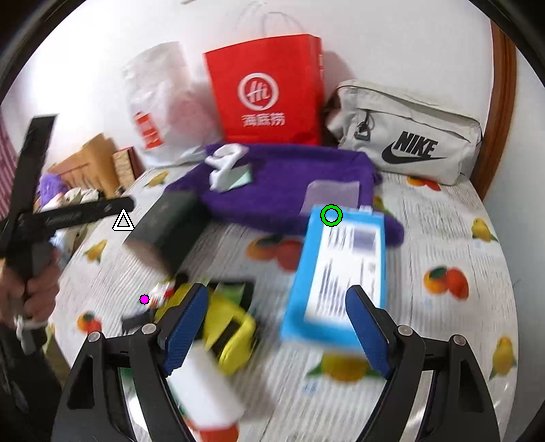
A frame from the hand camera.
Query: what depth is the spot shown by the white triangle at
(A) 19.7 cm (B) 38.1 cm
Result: B
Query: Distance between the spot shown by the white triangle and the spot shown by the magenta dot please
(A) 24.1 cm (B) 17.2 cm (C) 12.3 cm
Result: A
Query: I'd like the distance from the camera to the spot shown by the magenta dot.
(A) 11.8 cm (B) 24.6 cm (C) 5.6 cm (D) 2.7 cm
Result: B
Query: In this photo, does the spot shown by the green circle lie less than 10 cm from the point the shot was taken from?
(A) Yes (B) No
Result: B
